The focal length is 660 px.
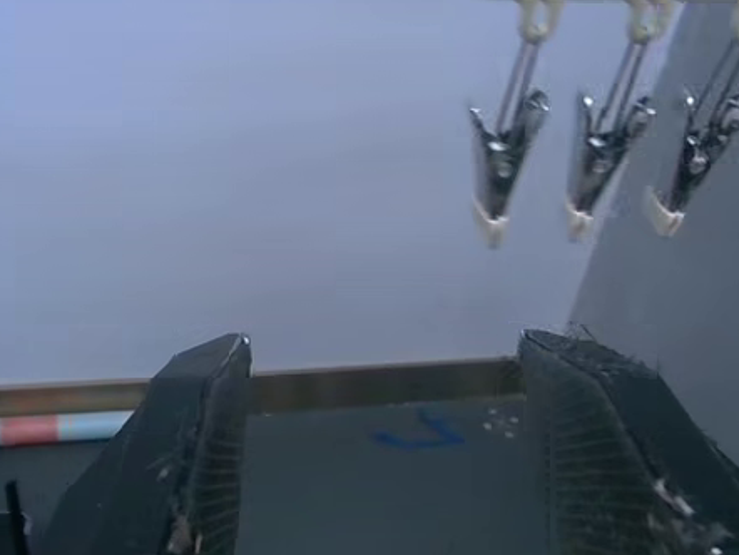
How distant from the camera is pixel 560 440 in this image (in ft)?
0.28

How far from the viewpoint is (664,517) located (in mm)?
62

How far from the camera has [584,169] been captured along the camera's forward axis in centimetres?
28.2

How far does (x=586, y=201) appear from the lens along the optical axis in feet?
0.95

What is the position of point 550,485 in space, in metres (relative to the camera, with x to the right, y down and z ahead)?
(0.025, 0.029, 0.092)

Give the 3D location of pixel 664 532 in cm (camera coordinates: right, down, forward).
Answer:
(2.8, 2.4, 6.2)

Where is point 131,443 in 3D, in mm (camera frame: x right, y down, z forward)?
(-25, 18, 68)

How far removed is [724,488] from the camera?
0.06 metres

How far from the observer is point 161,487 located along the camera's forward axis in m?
0.06

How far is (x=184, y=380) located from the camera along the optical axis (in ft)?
0.25

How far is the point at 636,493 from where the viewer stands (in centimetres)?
6.6

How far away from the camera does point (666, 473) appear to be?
64 millimetres
